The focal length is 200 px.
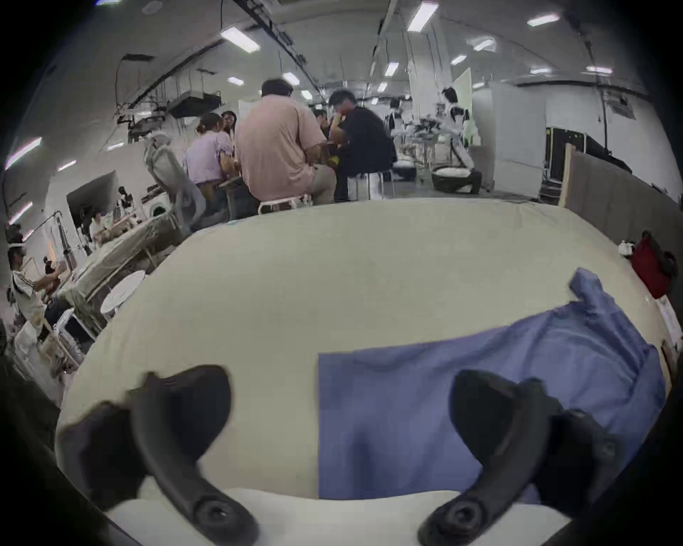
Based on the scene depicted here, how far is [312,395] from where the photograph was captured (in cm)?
19.6

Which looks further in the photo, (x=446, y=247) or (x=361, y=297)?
(x=446, y=247)

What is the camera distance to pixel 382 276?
1.173 ft

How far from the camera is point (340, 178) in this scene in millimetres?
1643

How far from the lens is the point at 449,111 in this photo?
5.961 feet

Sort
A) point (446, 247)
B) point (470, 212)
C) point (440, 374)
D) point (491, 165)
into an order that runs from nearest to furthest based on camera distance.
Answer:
1. point (440, 374)
2. point (446, 247)
3. point (470, 212)
4. point (491, 165)

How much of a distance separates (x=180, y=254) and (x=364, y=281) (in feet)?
2.360

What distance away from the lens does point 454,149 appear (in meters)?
2.148

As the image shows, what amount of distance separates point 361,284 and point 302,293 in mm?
103

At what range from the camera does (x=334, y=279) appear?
0.366 metres

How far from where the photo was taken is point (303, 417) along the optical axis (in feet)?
0.575

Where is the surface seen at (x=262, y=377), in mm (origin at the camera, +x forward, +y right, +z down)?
(219, -98, 129)

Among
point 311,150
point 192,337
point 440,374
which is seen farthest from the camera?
point 311,150

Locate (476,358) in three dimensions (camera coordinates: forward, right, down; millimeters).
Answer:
(188, 155, 98)

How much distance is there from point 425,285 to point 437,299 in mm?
37

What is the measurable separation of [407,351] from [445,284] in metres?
0.156

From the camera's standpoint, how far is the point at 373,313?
288 millimetres

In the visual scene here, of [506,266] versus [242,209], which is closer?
[506,266]

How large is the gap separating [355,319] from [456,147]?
9.798 feet

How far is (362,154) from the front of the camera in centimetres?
145.6

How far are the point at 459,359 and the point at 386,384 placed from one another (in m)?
0.090

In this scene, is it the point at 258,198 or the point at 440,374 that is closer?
the point at 440,374

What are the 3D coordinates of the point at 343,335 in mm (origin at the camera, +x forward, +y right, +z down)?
(263, 2, 82)
